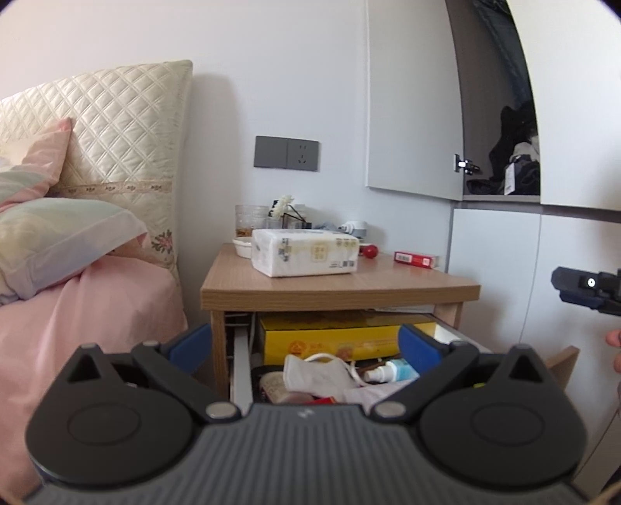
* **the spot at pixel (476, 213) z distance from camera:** 753 millimetres
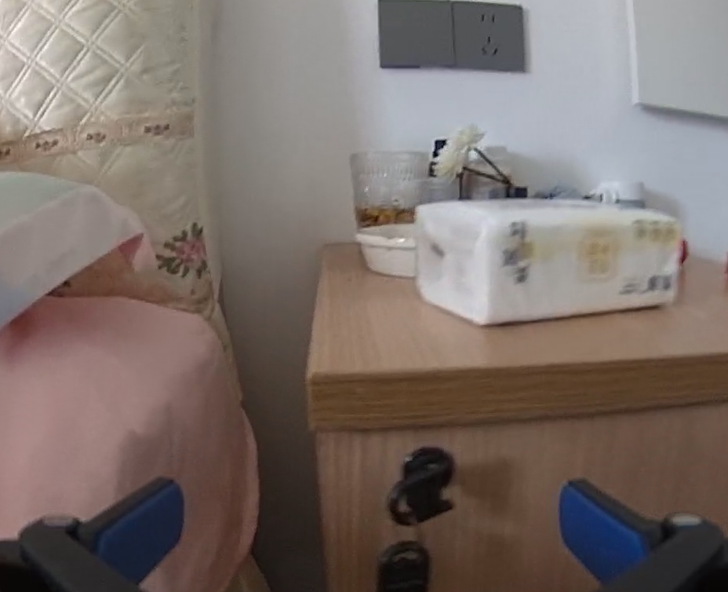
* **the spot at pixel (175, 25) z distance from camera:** 506 millimetres
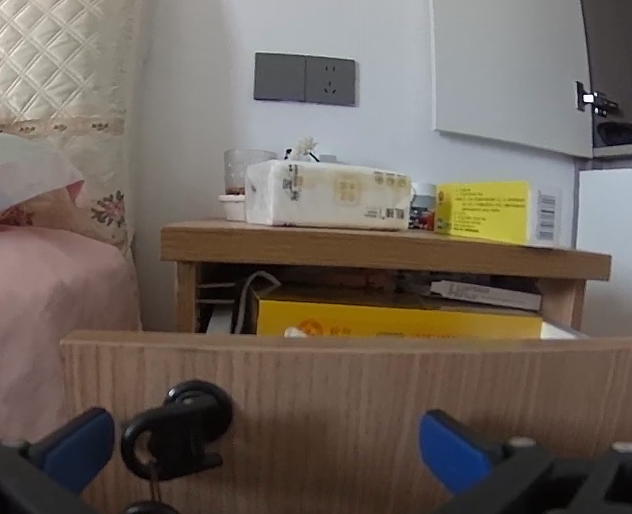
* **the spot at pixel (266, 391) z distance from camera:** 144 millimetres
